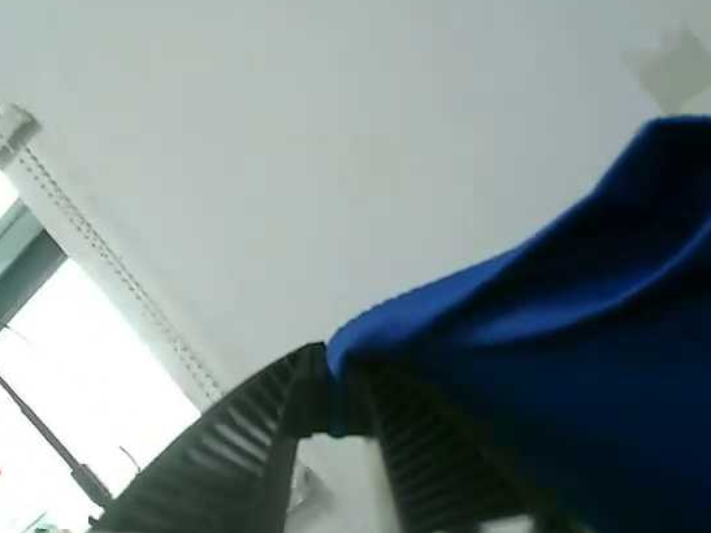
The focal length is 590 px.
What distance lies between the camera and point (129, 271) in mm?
662

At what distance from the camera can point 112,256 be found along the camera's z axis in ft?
2.168

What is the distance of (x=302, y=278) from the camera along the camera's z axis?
24.75 inches

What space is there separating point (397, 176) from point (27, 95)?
41.5 cm

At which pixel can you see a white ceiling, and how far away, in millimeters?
[280,103], 599 millimeters

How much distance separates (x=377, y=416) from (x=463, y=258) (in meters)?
0.498

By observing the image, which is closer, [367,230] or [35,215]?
[367,230]

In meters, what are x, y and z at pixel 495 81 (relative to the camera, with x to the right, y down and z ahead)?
(0.134, -0.176, 0.555)

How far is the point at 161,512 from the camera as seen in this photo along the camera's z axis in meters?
0.083

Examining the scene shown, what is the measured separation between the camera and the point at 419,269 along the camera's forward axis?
60.3 centimetres

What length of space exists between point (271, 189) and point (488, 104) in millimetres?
236

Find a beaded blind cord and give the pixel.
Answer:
(108, 256)

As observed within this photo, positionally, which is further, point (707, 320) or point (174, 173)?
point (174, 173)

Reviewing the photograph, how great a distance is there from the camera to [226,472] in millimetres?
91

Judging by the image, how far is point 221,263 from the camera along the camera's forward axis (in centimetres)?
64.2

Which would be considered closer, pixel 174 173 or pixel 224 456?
pixel 224 456

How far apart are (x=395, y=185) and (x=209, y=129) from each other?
205 mm

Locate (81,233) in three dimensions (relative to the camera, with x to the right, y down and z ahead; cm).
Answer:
(-30.5, -3.7, 66.2)

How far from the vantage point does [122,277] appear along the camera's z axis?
662 mm

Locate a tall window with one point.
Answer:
[18, 390]
